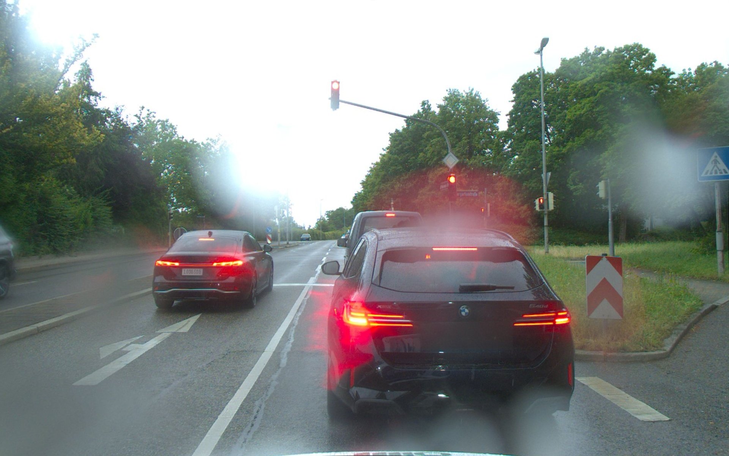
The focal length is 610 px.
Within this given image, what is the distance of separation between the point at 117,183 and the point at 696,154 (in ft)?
108

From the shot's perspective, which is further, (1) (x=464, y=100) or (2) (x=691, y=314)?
(1) (x=464, y=100)

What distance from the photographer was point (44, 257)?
1141 inches

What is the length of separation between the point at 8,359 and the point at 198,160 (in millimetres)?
66749

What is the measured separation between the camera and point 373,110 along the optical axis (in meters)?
19.8

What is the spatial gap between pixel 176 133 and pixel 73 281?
199ft

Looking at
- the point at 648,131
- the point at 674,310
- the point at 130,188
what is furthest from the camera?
the point at 130,188

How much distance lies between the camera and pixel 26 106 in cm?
2524

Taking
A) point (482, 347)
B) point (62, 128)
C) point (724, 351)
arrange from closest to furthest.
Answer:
point (482, 347) < point (724, 351) < point (62, 128)

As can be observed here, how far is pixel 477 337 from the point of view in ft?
13.6

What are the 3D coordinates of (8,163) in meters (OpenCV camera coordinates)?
(-15.12, -2.41, 25.62)

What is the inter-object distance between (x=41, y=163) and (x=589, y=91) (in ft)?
117

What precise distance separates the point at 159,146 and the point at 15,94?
49582mm

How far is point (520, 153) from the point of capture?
188 feet

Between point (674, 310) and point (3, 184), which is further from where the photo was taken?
point (3, 184)

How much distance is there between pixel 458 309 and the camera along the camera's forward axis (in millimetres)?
4168

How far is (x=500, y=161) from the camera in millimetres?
53260

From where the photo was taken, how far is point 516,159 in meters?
49.0

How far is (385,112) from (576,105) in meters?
29.6

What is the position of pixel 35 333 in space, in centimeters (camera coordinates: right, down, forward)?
(-473, 147, 865)

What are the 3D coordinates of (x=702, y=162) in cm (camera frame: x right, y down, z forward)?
(865, -155, 1600)

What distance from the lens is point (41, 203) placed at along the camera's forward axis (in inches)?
1218

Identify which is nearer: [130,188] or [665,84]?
[130,188]
